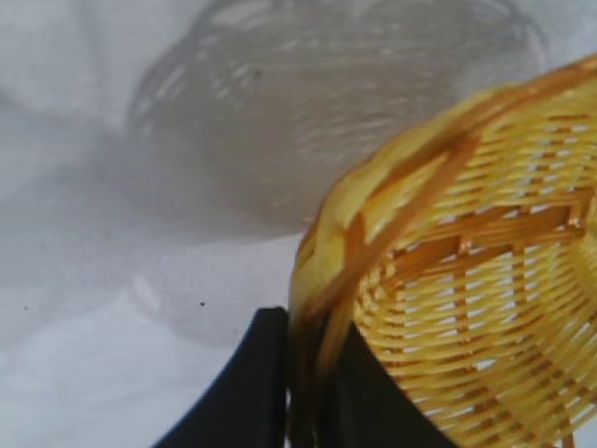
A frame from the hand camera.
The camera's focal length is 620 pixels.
Along the camera's viewing axis, point column 251, row 252 is 216 mm out.
In the depth comparison of point column 29, row 149 and point column 278, row 169, the closer one is point column 29, row 149.
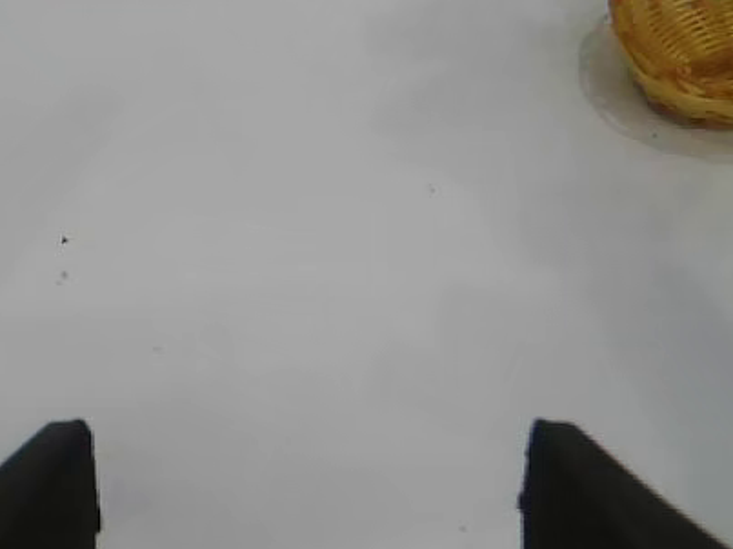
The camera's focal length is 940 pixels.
Along the camera's viewing axis, point column 659, row 113 is 490 mm out.
In the depth comparison of point column 537, row 360 and point column 615, row 29, the closer one is point column 537, row 360.
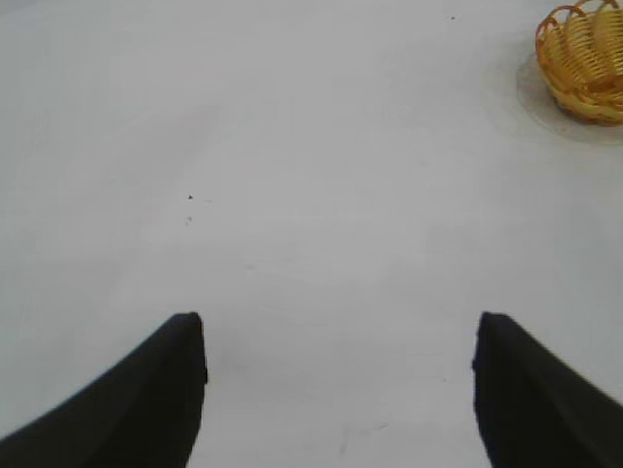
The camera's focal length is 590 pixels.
Along the camera's viewing axis, point column 283, row 383 is 368 mm out.
In the depth comparison of point column 319, row 171 and point column 304, row 455, the closer one is point column 304, row 455.
